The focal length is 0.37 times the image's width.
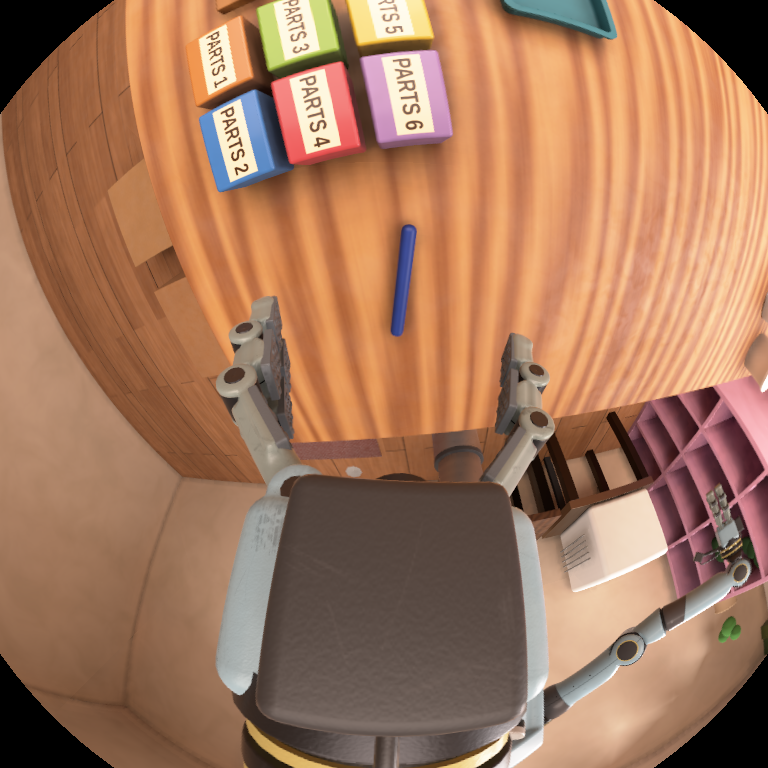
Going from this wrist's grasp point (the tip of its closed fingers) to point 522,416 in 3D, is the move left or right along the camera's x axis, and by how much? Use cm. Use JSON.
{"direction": "right", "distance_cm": 4.5}

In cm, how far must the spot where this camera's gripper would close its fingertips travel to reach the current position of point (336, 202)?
16.4

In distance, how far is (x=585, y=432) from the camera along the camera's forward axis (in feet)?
5.470

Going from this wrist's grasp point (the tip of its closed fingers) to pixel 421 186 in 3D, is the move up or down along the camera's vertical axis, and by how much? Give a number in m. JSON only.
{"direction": "up", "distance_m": 0.148}

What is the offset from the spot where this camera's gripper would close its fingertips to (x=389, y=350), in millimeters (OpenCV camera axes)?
(0, -14, 182)

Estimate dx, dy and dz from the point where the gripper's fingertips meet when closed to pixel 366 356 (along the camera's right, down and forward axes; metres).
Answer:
(-0.027, -0.008, 0.189)

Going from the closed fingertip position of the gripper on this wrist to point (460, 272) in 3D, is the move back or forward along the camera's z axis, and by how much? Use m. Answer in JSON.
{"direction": "forward", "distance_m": 0.115}

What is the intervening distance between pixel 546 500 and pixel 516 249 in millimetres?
1371

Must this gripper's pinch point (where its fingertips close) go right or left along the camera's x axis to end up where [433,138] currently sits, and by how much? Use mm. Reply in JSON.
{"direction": "right", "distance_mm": 29}

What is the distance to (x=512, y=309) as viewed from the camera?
282 millimetres

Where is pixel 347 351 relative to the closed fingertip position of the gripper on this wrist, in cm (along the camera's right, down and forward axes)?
(-4.9, -1.4, 18.5)

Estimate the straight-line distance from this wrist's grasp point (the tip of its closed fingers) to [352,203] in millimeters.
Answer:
159

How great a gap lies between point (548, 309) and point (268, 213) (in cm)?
31.2

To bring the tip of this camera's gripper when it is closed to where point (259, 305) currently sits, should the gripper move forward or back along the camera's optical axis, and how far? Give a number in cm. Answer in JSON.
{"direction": "back", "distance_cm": 2.4}

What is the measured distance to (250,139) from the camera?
0.136 metres

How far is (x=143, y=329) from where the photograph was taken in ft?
3.869

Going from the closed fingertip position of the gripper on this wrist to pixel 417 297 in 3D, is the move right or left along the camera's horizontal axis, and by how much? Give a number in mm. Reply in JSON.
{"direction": "right", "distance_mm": 28}

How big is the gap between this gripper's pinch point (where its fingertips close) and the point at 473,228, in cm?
16.6

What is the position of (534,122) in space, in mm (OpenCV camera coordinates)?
(133, -231, 147)

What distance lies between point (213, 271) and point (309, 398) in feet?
0.690
